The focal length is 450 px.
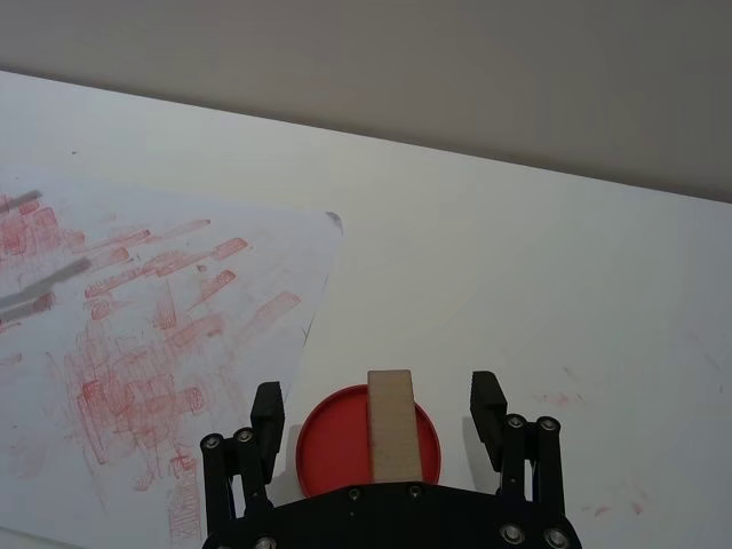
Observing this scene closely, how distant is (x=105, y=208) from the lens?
1.015ft

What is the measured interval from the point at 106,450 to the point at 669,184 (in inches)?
14.99

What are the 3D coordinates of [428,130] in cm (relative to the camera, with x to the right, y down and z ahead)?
(4.9, -11.2, 34.8)

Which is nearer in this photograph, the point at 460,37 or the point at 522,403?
the point at 522,403

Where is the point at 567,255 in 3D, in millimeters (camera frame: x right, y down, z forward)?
(127, -12, 281)

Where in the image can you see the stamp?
(394, 424)

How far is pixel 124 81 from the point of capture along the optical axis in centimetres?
41.1

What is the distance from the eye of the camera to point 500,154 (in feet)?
1.127

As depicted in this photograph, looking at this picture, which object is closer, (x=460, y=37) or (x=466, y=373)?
(x=466, y=373)

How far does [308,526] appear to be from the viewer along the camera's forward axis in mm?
103

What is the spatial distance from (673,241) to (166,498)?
0.319m

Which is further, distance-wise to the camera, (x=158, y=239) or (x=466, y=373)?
(x=158, y=239)

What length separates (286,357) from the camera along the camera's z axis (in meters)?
0.239

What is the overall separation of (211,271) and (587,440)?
22.4 centimetres

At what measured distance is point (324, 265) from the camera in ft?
0.917

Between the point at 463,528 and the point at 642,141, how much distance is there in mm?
296

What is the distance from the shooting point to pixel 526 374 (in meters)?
0.233

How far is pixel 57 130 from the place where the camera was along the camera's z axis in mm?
364

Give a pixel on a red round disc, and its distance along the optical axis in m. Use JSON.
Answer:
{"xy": [331, 451], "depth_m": 0.198}
